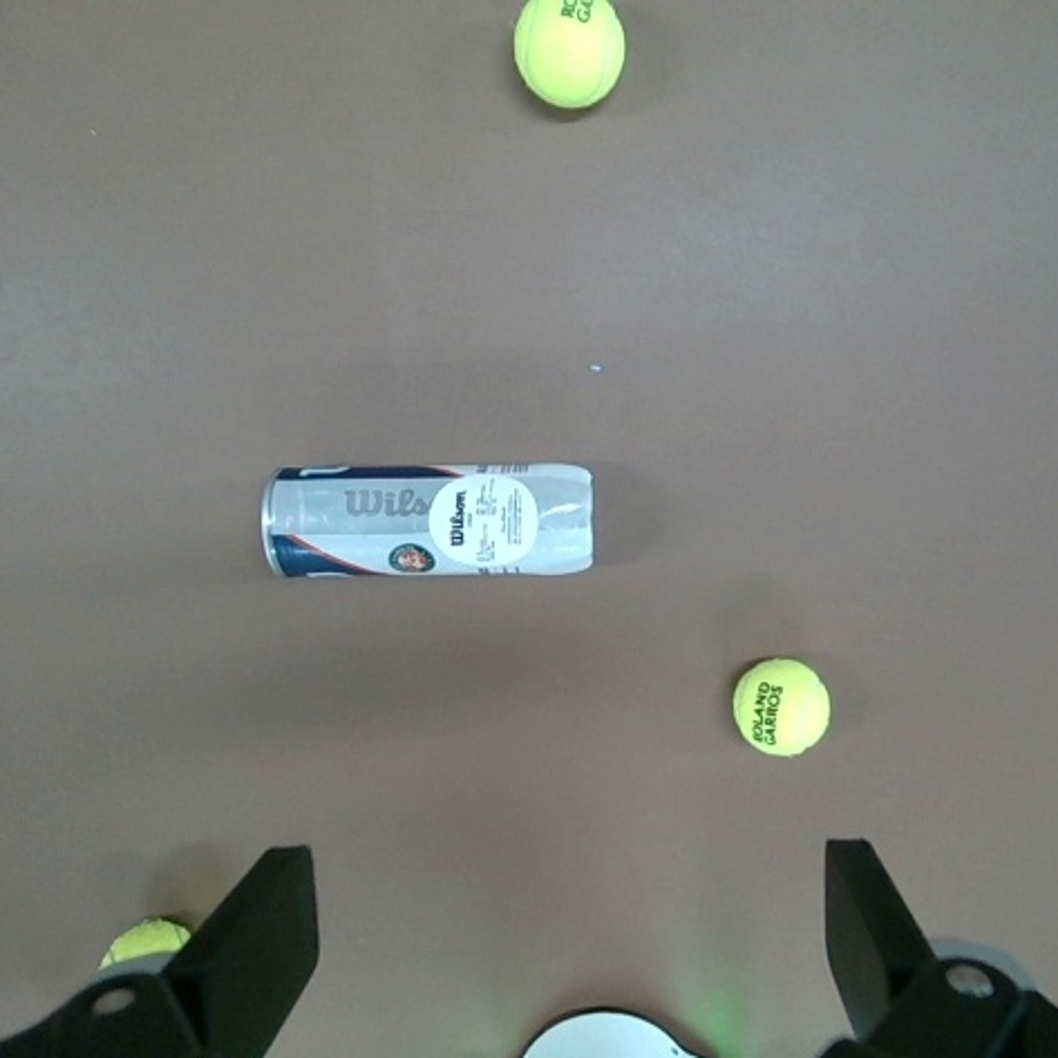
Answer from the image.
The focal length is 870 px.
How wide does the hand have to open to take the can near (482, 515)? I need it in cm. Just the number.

7.0

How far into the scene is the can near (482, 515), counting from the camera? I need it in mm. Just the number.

555

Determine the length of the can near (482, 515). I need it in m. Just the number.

0.210

